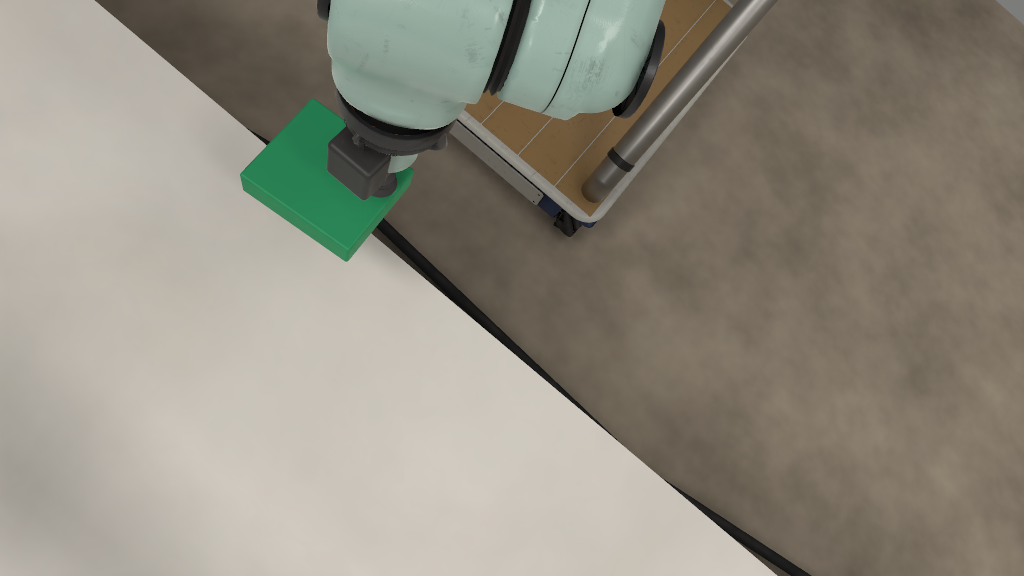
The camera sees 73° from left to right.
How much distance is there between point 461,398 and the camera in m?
0.57

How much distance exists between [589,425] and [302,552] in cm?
24.7

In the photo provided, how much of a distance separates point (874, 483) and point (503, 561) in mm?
1326

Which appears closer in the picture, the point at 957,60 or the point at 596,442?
the point at 596,442

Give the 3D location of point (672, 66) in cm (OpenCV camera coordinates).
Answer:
(36.1, -49.8, 157.1)

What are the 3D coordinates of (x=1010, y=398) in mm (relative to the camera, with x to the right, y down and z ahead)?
(1242, 275, 1740)

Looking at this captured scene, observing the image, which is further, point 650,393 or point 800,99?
point 800,99

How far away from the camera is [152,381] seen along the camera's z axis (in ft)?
1.68

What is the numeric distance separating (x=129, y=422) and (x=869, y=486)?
5.062 feet

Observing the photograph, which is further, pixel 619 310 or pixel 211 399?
pixel 619 310

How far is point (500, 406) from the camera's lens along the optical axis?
0.58m

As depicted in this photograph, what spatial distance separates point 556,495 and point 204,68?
1.24 meters

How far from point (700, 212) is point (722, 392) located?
1.395 feet

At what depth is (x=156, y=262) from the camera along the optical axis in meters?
0.54

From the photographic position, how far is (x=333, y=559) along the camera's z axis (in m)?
0.51

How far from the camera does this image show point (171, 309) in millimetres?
531

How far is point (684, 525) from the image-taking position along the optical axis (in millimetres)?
591

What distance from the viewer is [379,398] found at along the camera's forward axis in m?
0.55

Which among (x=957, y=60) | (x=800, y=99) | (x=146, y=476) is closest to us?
(x=146, y=476)

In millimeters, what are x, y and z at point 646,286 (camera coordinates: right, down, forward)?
(299, -3, 1550)

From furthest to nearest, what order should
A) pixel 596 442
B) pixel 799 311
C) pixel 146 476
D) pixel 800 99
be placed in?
pixel 800 99 → pixel 799 311 → pixel 596 442 → pixel 146 476

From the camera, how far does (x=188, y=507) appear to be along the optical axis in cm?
49.5

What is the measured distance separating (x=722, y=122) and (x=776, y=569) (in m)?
1.04
